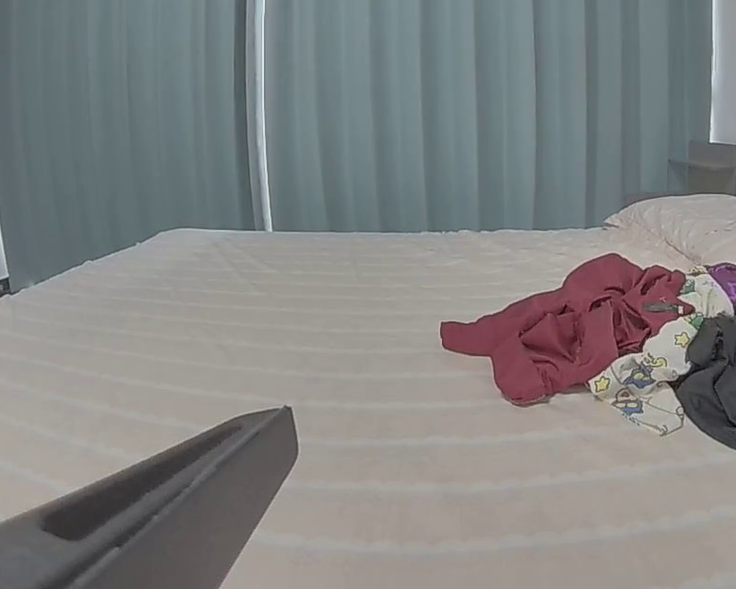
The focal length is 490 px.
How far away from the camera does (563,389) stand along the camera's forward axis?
0.638 metres

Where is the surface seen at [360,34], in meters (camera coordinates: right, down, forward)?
(-0.067, -0.948, 1.674)

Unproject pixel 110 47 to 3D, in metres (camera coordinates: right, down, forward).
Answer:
(-1.170, -0.975, 1.913)

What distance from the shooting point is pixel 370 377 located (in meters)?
0.742

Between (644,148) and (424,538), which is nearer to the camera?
(424,538)

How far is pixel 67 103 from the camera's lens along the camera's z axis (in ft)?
6.737

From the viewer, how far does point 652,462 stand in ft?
1.546

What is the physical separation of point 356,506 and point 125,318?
0.719m

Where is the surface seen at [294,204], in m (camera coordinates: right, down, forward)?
(-0.298, -0.349, 1.971)

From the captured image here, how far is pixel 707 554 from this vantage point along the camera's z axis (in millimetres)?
348

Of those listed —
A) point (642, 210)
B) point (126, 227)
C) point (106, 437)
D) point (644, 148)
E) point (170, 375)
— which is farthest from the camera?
point (126, 227)

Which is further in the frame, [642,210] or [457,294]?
[642,210]

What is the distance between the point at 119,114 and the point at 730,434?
7.670ft

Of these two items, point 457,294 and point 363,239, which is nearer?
point 457,294

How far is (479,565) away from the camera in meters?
0.410

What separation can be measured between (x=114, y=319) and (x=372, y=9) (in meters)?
1.358

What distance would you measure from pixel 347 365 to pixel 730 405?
543 millimetres

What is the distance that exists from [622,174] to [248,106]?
59.23 inches

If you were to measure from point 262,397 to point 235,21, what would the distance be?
1.618 m

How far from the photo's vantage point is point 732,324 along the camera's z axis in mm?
565

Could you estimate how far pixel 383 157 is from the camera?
1825mm

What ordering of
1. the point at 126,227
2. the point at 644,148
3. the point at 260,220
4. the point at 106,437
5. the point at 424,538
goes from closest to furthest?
1. the point at 424,538
2. the point at 106,437
3. the point at 644,148
4. the point at 260,220
5. the point at 126,227

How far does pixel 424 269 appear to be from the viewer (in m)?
1.189
